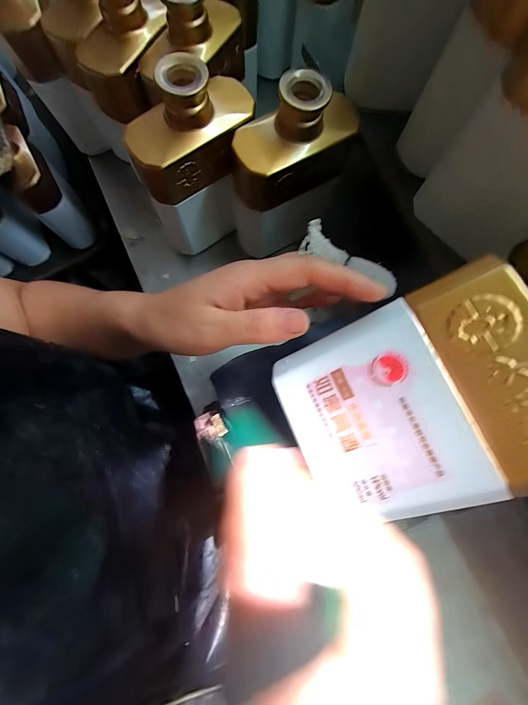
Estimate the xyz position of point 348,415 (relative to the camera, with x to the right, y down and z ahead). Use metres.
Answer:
(0.048, 0.036, 0.163)

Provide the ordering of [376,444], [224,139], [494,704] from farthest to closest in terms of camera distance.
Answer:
1. [494,704]
2. [224,139]
3. [376,444]

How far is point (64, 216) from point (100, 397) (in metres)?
0.360

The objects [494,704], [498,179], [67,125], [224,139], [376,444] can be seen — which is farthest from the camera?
[67,125]

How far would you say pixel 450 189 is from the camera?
21.1cm

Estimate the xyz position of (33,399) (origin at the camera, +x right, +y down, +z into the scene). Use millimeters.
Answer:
(-145, 30, 179)

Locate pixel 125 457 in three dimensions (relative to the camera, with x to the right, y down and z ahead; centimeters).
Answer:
(-11.0, 8.3, 22.7)

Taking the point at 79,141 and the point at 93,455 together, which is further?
the point at 79,141

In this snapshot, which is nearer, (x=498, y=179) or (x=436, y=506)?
(x=436, y=506)

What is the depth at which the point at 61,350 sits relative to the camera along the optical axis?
0.645 feet

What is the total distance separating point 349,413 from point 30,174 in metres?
0.498

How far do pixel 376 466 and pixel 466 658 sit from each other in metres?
0.279

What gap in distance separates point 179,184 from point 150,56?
0.318 feet

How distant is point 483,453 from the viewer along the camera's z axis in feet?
0.441

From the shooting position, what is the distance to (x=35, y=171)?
37.3 cm

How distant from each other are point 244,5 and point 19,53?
0.731 feet

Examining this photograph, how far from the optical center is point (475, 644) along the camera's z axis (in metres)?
0.267

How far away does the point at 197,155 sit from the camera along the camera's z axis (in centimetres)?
23.3

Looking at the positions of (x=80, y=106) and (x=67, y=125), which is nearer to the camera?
(x=80, y=106)

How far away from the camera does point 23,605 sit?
14.1 centimetres

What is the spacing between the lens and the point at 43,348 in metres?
0.181

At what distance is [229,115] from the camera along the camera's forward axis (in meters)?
0.228

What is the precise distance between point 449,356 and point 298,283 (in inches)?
3.35
